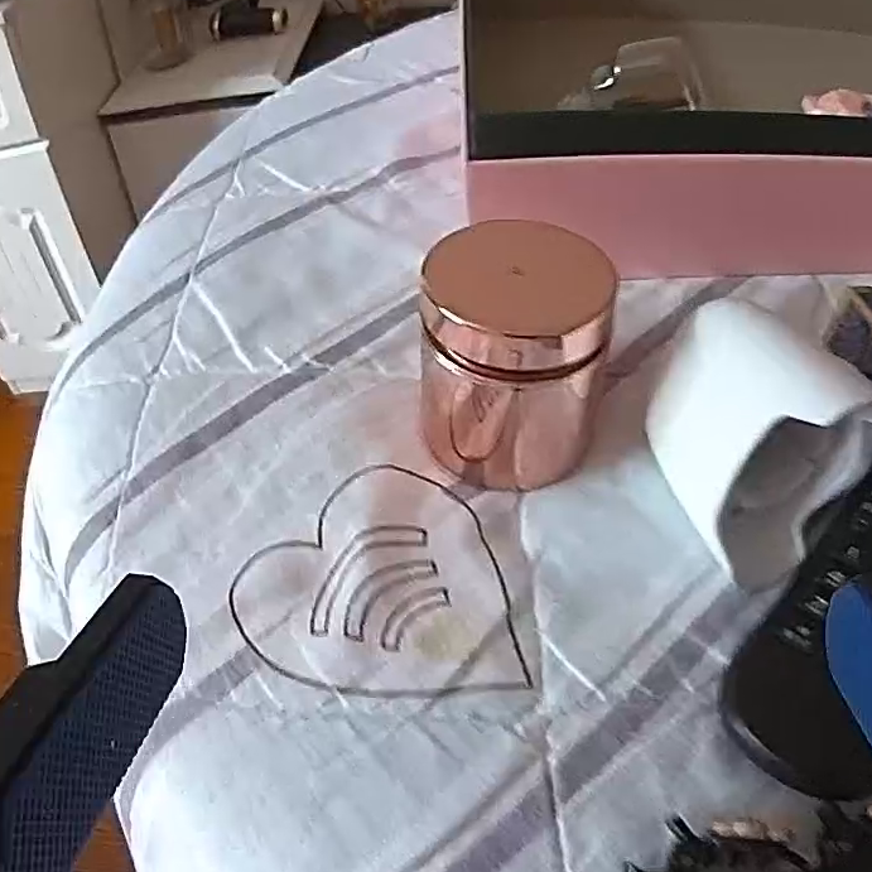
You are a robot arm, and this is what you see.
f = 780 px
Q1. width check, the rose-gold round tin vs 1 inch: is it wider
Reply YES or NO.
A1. YES.

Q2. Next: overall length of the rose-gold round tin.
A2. About 2.6 inches.

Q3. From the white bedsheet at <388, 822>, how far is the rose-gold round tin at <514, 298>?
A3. About 4.5 inches.

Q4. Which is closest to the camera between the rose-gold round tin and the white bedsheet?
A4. The white bedsheet.

